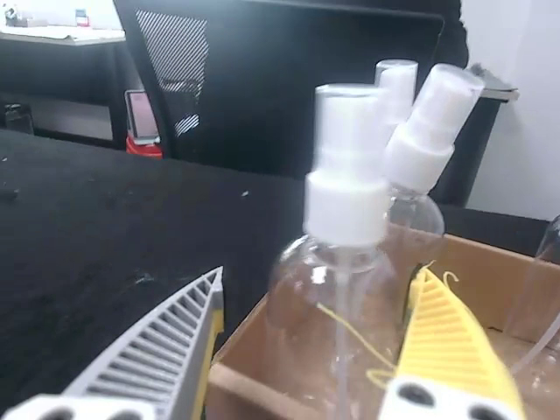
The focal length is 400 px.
I'd like to know which is nearer the camera: the capped bottle located at (342, 262) or the surface at (220, 95). The capped bottle located at (342, 262)
What depth would a depth sensor at the camera report for the surface at (106, 325) in centimeters? 23 centimetres
Give the 3D distance separating the capped bottle located at (342, 262) and the surface at (73, 174). Measure in centimeters. 36 centimetres
For this image, determine the depth of the surface at (73, 174). Measure in centimeters. 40 centimetres
how far between the surface at (180, 95) and the surface at (220, 95)
Measure in centimeters. 10 centimetres
Using depth, how far is the surface at (106, 325) from the surface at (204, 260) in centimeters? 9 centimetres
I want to know how far the surface at (180, 95) is from the camera. Measure in centimeters. 61 centimetres
Can you tell how far the surface at (26, 148) is from the camera in centimeters? 44 centimetres
